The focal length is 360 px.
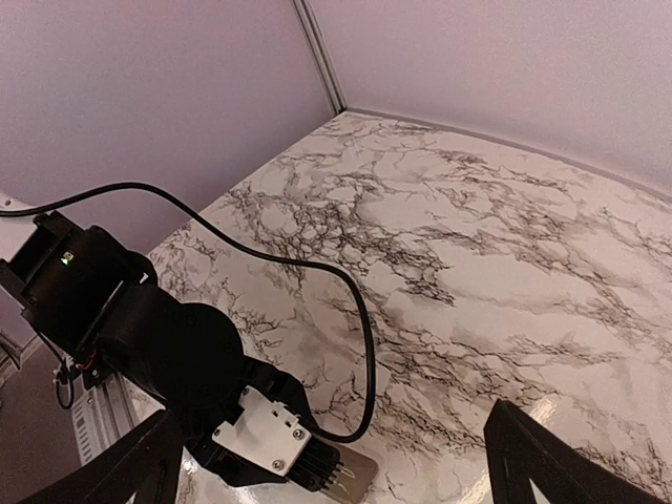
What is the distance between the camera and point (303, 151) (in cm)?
76.5

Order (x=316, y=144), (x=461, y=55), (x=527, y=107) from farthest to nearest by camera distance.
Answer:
1. (x=316, y=144)
2. (x=461, y=55)
3. (x=527, y=107)

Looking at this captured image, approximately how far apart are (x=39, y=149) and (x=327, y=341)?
64.8cm

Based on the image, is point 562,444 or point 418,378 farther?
point 418,378

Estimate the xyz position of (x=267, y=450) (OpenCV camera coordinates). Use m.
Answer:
(-0.040, 0.133, 0.211)

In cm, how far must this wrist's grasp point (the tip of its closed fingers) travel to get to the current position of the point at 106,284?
18.8

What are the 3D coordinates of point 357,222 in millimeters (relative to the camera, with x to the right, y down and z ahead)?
(45, -41, 538)

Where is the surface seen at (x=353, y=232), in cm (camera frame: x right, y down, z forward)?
(3.7, -2.4, 52.4)

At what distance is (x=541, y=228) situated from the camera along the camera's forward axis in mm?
411

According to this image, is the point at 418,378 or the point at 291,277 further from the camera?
the point at 291,277

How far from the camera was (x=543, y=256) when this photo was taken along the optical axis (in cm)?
38.1

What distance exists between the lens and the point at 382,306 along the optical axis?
0.416 m

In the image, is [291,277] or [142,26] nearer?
[291,277]

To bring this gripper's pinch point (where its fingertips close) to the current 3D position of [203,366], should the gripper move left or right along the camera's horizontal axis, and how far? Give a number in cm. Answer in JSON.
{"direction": "left", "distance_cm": 6.7}

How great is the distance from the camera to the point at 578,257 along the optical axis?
0.360 m

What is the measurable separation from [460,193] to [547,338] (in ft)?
0.862

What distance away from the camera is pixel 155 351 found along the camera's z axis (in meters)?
0.158

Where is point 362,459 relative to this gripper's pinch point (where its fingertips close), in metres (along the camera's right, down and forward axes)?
(0.029, 0.133, 0.186)

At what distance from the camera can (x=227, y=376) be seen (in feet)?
0.600

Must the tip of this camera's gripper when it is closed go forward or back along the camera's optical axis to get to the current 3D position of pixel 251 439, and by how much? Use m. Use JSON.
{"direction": "forward", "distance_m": 0.127}

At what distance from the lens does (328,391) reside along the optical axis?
0.361 meters

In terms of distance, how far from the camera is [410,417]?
31.2 centimetres

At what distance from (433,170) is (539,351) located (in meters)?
0.351

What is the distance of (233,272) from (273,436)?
0.363 meters

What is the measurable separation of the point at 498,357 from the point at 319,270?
0.261 m

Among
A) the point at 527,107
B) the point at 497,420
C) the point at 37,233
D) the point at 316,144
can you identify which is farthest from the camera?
the point at 316,144

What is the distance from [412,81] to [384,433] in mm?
652
